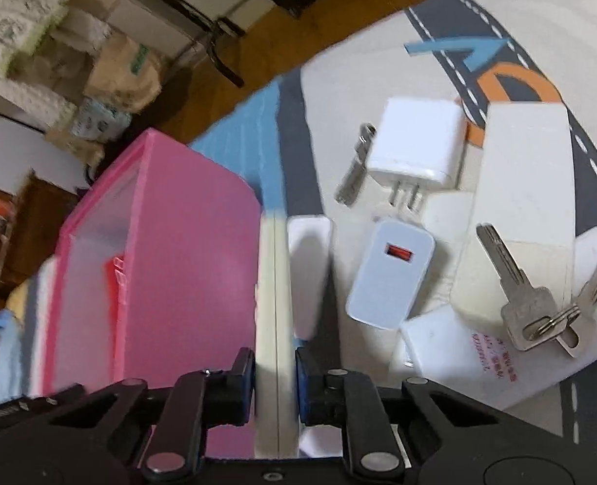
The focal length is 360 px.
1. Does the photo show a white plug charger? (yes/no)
yes
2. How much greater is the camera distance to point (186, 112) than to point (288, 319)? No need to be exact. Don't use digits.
one hundred thirty-two centimetres
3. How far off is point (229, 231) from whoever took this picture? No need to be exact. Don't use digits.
twenty-six centimetres
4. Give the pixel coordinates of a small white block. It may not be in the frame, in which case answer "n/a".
(308, 273)
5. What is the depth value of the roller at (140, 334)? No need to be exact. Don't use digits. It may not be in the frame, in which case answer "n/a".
n/a
